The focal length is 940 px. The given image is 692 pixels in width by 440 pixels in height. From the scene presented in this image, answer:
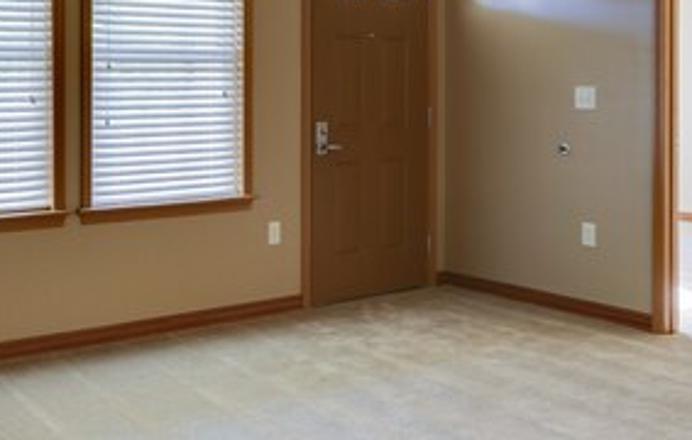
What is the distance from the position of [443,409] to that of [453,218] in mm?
2421

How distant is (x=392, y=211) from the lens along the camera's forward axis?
5.90 meters

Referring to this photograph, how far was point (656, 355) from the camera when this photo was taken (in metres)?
4.79

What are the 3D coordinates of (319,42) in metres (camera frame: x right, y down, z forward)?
(-0.16, -1.02, 5.37)

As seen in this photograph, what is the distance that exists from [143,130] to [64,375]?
1.29m

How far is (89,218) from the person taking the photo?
449 centimetres

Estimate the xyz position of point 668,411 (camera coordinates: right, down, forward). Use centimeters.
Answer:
(124, 74, 400)

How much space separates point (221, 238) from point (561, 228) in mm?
1961

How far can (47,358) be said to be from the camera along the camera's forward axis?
4.35 m

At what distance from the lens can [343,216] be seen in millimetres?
5641

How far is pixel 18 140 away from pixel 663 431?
9.67ft

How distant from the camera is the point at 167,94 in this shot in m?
4.76

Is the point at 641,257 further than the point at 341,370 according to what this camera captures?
Yes

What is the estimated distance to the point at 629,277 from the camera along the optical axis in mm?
5316

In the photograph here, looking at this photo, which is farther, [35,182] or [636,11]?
[636,11]

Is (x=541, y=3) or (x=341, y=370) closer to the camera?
(x=341, y=370)

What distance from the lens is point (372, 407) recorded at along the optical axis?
390cm

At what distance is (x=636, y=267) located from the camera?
5275 millimetres

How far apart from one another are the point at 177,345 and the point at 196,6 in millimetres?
1760

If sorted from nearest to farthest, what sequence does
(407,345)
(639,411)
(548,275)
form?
(639,411) < (407,345) < (548,275)

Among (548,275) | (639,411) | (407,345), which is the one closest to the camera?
(639,411)

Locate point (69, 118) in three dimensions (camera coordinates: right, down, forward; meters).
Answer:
(-1.33, -0.49, 4.37)

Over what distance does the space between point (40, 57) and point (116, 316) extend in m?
1.35
